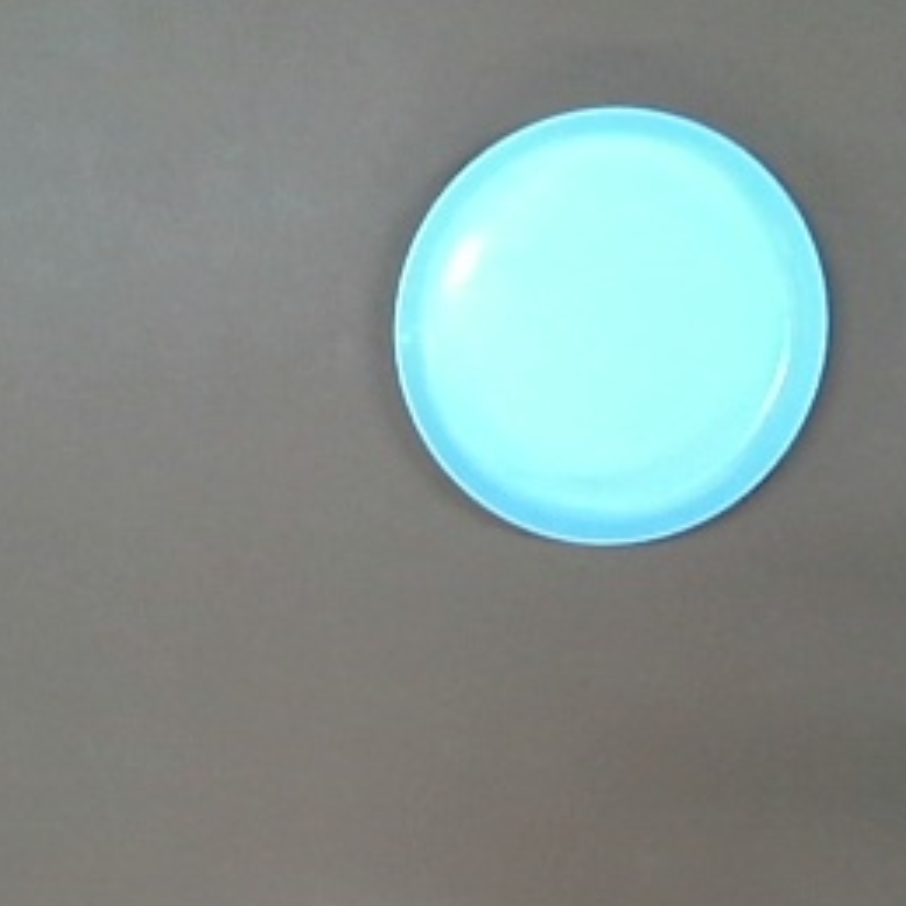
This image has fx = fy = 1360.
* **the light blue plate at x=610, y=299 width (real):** 7.3 inches.
